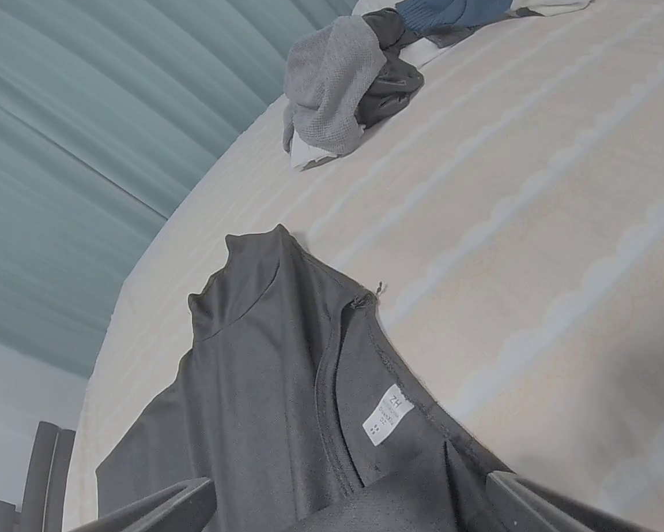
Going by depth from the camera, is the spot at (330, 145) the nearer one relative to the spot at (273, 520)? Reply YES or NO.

NO.

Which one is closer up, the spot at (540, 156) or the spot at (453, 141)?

Looks like the spot at (540, 156).

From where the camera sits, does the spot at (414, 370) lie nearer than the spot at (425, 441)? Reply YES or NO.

NO.

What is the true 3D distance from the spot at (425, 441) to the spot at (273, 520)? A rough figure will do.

Around 5 inches, point to point.

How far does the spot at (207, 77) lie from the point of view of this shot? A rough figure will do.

Roughly 50 inches.

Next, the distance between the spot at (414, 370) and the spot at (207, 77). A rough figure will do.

My estimate is 63 inches.

